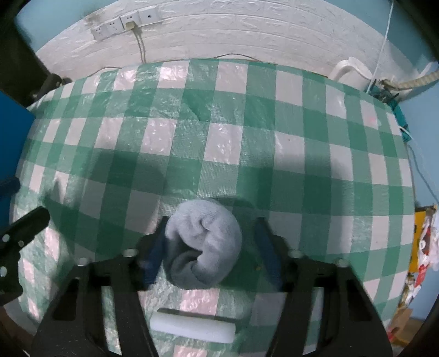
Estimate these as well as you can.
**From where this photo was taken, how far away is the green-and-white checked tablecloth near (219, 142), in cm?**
About 14.2 cm.

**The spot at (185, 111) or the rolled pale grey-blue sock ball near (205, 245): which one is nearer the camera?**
The rolled pale grey-blue sock ball near (205, 245).

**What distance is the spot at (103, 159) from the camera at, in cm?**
About 14.4 cm.

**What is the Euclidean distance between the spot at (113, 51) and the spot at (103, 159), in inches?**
About 30.9 in.

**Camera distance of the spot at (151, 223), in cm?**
About 13.1 cm.

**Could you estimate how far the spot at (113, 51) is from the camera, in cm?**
About 53.0 cm.

